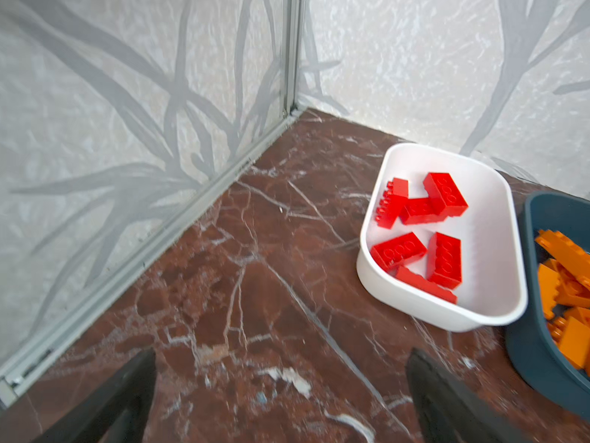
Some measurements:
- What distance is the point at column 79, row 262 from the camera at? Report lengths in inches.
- 12.5 inches
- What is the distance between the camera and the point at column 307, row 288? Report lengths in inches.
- 12.4 inches
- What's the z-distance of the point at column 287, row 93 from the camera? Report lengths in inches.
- 23.1 inches
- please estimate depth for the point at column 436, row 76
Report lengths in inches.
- 18.4 inches
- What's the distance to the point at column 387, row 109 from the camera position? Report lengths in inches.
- 21.2 inches
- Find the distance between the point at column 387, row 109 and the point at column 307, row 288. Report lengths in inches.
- 16.2 inches
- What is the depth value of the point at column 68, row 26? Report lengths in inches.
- 8.9 inches
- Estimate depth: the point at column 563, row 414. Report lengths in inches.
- 10.2 inches
